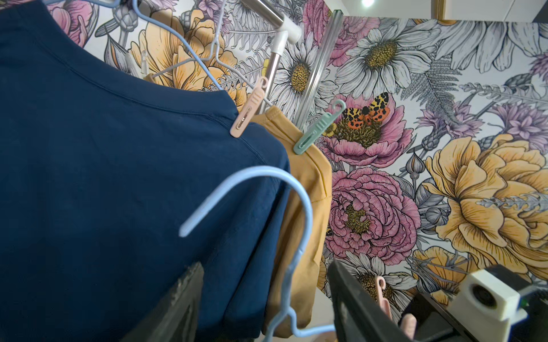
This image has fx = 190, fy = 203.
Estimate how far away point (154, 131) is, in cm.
21.9
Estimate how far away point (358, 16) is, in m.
0.70
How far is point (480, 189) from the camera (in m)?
0.52
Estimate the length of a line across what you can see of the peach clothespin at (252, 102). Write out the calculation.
Actual size ≈ 8.2 cm
Edges: (234, 137), (266, 78)
Size in the image = √((266 - 234)² + (137 - 78)²) = 67 px
